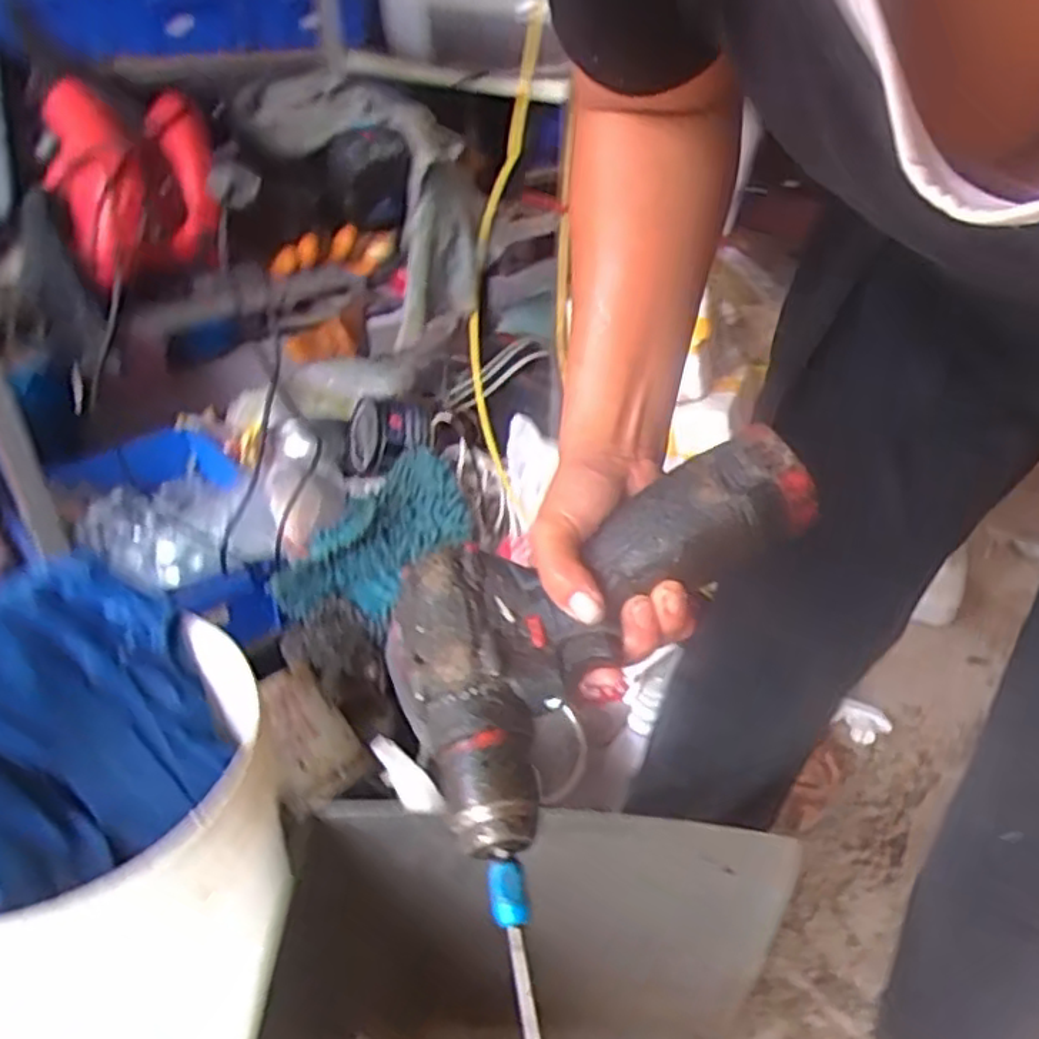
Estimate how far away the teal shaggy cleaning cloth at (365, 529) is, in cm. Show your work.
Edge pixels: (294, 621), (450, 464)
Actual size ≈ 28.5 cm
Size in pixels = √((450 - 294)² + (621 - 464)²) = 221 px
Focal length ≈ 810 px
Distance = focal length × actual size / size in pixels = 810 × 28.5 / 221 = 104.5 cm
